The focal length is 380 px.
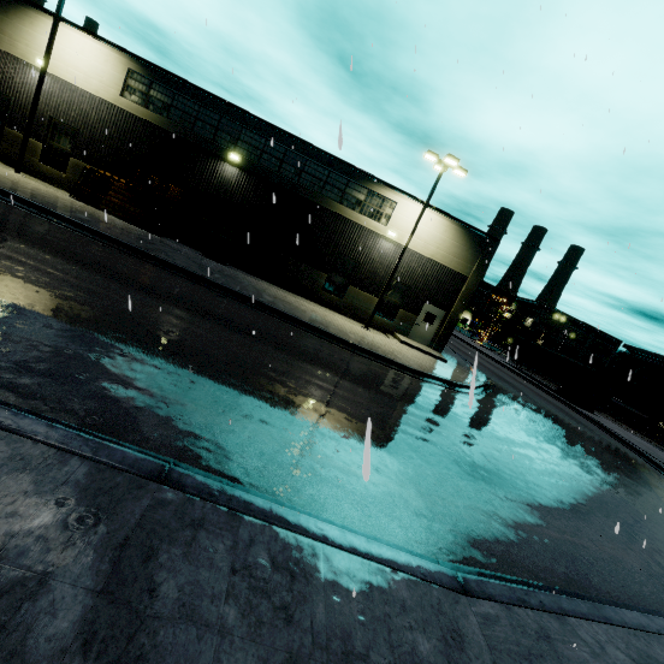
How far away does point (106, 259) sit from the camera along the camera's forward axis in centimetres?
1228

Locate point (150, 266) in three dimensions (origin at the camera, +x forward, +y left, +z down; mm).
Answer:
(14004, 6518, -2347)

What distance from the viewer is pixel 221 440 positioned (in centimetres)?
559

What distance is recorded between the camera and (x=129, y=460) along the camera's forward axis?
3993 mm

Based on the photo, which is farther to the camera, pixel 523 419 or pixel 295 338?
pixel 523 419

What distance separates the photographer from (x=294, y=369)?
10107 millimetres

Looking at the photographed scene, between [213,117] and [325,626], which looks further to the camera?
[213,117]

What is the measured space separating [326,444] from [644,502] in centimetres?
1353

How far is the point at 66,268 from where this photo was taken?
976 cm

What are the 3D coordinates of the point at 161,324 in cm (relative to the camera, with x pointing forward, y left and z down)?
(899, 395, -17)

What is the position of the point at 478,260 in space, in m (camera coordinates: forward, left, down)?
(23.56, -8.94, -4.34)

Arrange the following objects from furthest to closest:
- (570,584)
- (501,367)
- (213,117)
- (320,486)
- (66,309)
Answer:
(501,367) → (213,117) → (66,309) → (570,584) → (320,486)

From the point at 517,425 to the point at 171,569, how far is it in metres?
16.4

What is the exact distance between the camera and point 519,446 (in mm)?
13102

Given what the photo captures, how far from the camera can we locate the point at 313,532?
4189 millimetres

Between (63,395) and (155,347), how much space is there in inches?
106

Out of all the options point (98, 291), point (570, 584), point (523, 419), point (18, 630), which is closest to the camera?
point (18, 630)

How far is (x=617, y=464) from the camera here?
17855 mm

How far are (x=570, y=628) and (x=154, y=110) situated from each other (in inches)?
1032

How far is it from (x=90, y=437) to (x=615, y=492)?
1575 cm

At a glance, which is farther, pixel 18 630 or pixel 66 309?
pixel 66 309

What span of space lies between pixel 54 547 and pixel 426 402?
11706 millimetres

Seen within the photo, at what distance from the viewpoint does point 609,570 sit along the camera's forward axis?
723cm
